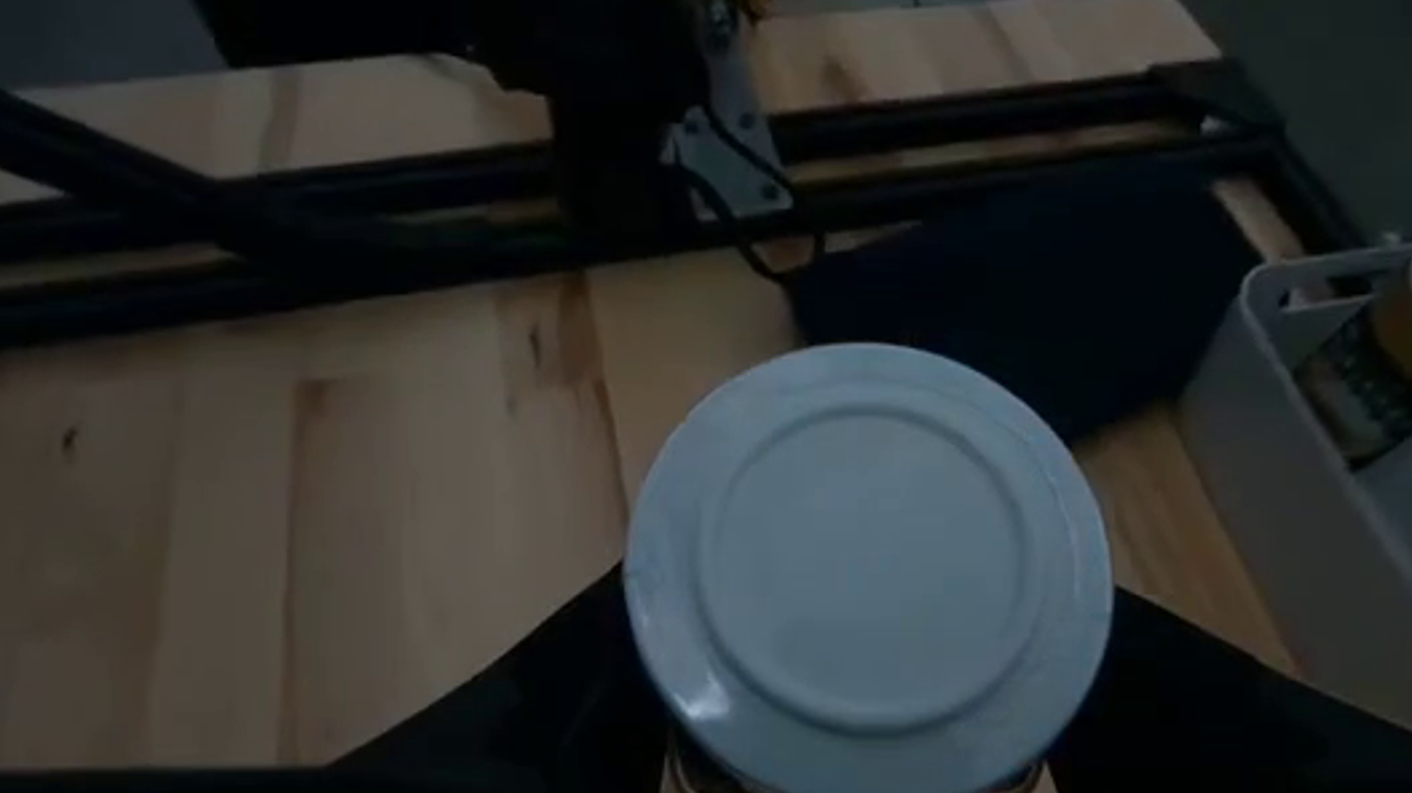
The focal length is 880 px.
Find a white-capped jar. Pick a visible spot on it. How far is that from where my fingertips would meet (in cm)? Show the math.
Where the fingertips would meet: pixel (864, 587), depth: about 10.9 cm
White-capped jar: pixel (869, 574), depth: about 7.9 cm
Ahead = object depth - fingertip depth = 7.9 - 10.9 = -3.0 cm
Right of the fingertips: about -0.3 cm
Down from the fingertips: about -0.6 cm
Straight-line distance = sqrt(ahead^2 + right^2 + down^2) = sqrt((-3.0)^2 + (-0.3)^2 + (-0.6)^2) = 3.1 cm
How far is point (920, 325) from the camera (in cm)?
39.9
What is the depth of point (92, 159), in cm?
33.0
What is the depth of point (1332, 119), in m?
1.87
